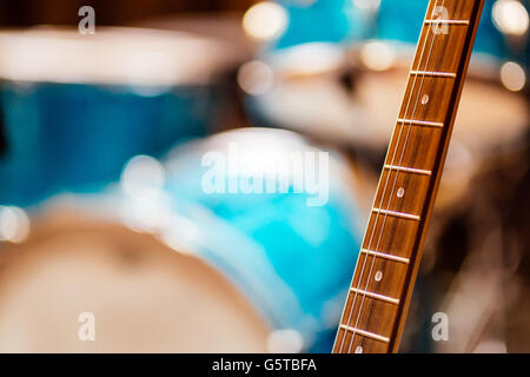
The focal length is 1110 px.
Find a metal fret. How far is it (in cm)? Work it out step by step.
Location: (409, 170)
Edge pixels: (385, 166), (431, 173)
Size in pixels = sqrt((431 - 385)**2 + (173 - 166)**2) = 47 px
Actual size ~ 4.3 cm
Distance from the camera = focal length * actual size / size in pixels = 1110 * 4.3 / 47 = 101.6 cm
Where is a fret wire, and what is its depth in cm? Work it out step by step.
Location: (376, 296)
Edge pixels: (350, 289), (398, 302)
Size in pixels = sqrt((398 - 350)**2 + (302 - 289)**2) = 50 px
Actual size ~ 4.6 cm
Distance from the camera = focal length * actual size / size in pixels = 1110 * 4.6 / 50 = 102.1 cm
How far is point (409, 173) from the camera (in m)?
1.031
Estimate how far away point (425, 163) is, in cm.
102.1
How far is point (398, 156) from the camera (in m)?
1.045
